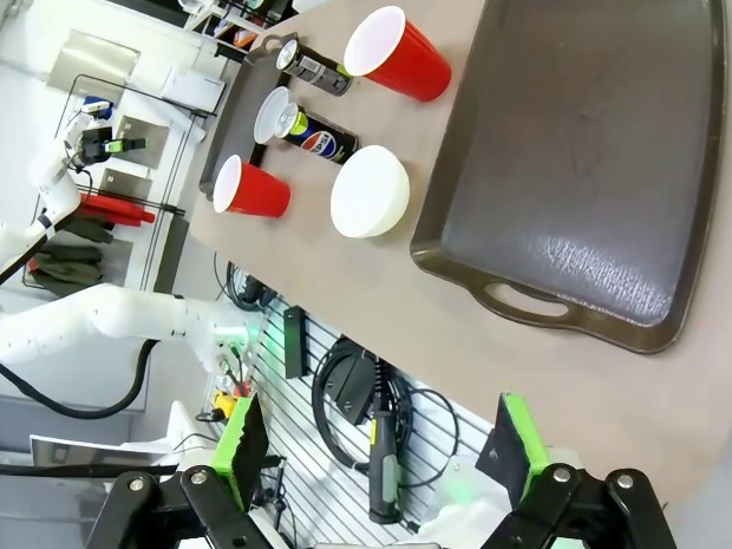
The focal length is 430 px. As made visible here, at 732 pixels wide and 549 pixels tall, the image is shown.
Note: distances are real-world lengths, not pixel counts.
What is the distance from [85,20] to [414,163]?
430.0 cm

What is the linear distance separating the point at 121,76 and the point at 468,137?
4175mm

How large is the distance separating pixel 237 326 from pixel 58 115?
12.199 feet

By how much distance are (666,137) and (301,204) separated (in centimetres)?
52.7

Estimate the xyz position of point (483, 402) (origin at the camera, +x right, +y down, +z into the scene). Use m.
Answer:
(0.111, 0.121, 0.384)

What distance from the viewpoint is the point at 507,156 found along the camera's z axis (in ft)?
1.33

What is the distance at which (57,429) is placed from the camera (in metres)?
3.34

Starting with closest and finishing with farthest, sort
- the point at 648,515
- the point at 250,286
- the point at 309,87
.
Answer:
the point at 648,515 < the point at 309,87 < the point at 250,286

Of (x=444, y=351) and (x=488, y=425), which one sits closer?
(x=444, y=351)

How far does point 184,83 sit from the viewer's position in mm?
3577

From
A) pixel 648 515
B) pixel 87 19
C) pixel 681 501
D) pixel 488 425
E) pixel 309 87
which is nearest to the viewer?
pixel 648 515

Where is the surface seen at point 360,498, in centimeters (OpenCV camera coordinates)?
(-1.0, 38.7, 67.1)

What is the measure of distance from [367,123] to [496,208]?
266mm

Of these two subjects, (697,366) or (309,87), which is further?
(309,87)

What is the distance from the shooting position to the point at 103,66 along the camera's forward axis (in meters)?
3.20

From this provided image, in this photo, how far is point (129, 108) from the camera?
3.46 meters

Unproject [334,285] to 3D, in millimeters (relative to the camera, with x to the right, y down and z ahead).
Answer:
(-42, 14, 578)

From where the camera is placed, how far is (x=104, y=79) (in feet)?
10.67

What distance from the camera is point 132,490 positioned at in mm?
83

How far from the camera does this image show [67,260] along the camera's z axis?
347.6 cm

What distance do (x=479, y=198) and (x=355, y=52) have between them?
237mm

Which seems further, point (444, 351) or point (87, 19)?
point (87, 19)

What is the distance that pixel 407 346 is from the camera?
1.529ft
